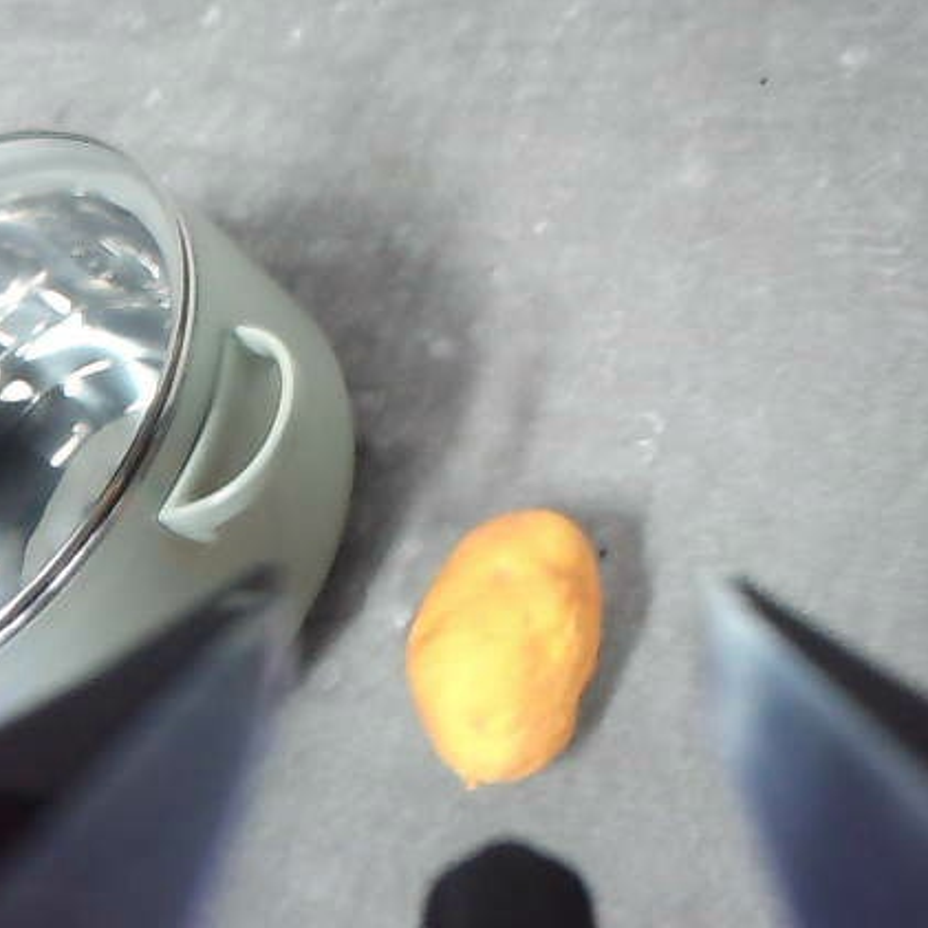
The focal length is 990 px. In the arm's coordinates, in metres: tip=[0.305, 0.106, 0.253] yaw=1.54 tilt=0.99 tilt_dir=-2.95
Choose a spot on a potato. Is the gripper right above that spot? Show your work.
Potato: at (508, 642)
Spot straight below the gripper: (722, 867)
Offset right in the image ≈ -0.055 m
Offset up in the image ≈ 0.060 m
Image right, in the arm's axes = (cos(yaw), sin(yaw)) = (cos(1.54), sin(1.54)) = (0.031, 1.000)
Image up, in the arm's axes = (-sin(yaw), cos(yaw)) = (-1.000, 0.031)
Move = offset right × image right + offset up × image up = -0.055 × (0.031, 1.000) + 0.060 × (-1.000, 0.031) = (-0.062, -0.053) m
Goal = tip + move = (0.305, 0.106) + (-0.062, -0.053) = (0.243, 0.053) m
Length of the move = √((-0.062)² + (-0.053)²) = 0.082 m
Lined up (within 0.02 m)? 0.082 ≥ 0.02, so no
